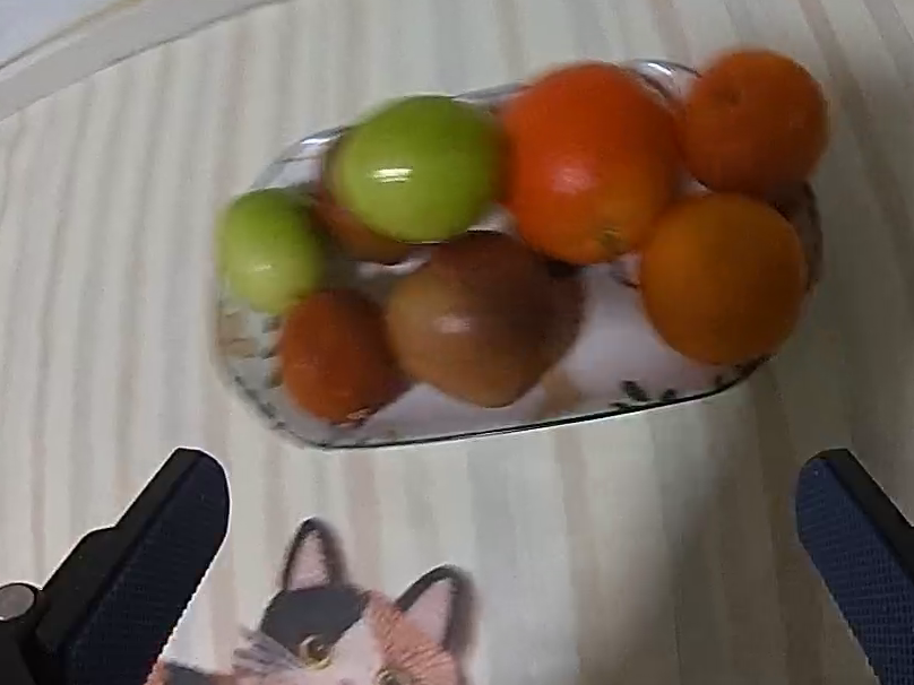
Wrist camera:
- Would a 4 in gap between the fingers be wide enough for the green apple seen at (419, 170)?
[1] Yes [2] No
- [1]
- Hey, the place where the green apple seen at (419, 170) is: how would the fruit plate seen at (619, 369) have to move to get there, in the camera's left/right, up/down and forward/back?
[1] 3 in to the left, then 3 in down, then 2 in back [2] 3 in to the right, then 3 in up, then 2 in back [3] 3 in to the left, then 3 in up, then 2 in back [4] 3 in to the right, then 3 in down, then 2 in back
- [3]
